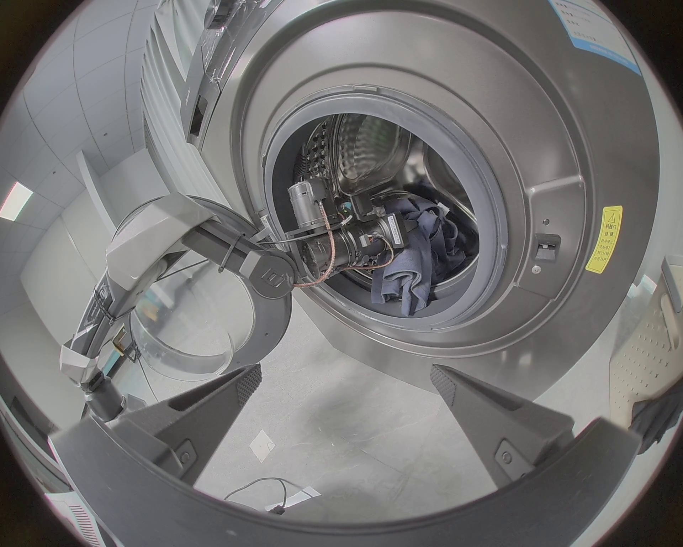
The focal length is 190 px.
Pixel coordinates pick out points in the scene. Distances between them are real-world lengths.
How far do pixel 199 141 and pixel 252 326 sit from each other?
41.0 cm

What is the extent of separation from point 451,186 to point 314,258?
1.136 feet

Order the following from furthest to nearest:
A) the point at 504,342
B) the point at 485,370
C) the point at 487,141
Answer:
1. the point at 485,370
2. the point at 504,342
3. the point at 487,141

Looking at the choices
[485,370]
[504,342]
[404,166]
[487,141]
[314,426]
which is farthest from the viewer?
[314,426]

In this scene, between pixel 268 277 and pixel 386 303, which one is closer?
pixel 268 277

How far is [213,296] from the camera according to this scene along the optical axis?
0.327 metres

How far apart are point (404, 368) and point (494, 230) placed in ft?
1.273

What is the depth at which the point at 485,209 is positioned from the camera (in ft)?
0.363

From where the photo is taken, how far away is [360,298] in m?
0.353

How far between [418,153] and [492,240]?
12.73 inches

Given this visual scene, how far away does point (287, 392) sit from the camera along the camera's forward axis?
1.959ft

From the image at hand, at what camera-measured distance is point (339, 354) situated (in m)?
0.658

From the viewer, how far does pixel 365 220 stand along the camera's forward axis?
240mm

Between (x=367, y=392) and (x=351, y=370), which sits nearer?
(x=367, y=392)

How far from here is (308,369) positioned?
65.0 cm

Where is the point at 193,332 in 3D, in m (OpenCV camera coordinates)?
(-0.355, 0.140, 0.353)

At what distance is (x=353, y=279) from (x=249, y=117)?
12.96 inches

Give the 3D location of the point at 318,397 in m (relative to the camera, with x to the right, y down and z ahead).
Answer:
(-0.080, 0.416, 0.545)

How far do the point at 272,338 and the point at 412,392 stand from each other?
0.414m

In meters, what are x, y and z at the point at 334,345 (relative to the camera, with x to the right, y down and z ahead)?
(-0.028, 0.262, 0.645)

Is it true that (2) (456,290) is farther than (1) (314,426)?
No

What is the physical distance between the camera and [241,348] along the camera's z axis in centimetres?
39.8

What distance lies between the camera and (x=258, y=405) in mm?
585
